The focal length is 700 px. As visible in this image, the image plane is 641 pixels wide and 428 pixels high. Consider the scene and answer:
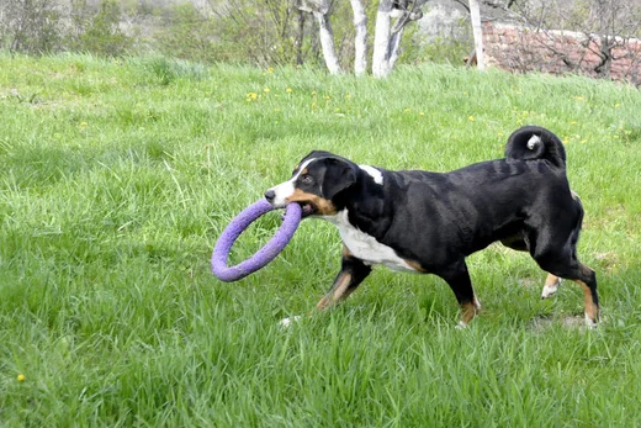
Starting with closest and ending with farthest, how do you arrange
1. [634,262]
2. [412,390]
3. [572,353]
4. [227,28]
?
[412,390], [572,353], [634,262], [227,28]

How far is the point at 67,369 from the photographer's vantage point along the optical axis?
9.23ft

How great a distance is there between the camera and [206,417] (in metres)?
2.44

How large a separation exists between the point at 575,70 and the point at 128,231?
14.2 m

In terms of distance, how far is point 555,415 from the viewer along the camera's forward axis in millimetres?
2512

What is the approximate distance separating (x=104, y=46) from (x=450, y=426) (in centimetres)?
2343

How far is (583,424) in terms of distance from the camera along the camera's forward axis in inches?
99.6

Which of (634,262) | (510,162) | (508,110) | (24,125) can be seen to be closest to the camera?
(510,162)

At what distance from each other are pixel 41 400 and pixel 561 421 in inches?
75.0

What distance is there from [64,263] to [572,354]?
2696 millimetres

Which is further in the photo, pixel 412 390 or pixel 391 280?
pixel 391 280

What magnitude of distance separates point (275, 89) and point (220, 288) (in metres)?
5.29

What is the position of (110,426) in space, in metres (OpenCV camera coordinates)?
(-0.74, 0.74, 2.44)

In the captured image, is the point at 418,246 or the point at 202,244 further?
the point at 202,244

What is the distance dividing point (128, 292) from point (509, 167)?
84.4 inches

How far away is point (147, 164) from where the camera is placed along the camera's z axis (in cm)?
535

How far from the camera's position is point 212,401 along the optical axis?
262 centimetres

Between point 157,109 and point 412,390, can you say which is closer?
point 412,390

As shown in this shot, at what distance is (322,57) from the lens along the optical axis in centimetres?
2133

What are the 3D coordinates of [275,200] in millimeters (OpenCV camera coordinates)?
(-220, -66, 3409)

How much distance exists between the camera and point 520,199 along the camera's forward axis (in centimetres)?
379

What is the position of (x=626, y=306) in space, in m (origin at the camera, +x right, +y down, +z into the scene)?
(1.73, 0.52, 3.98)

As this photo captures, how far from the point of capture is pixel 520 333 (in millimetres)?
3447
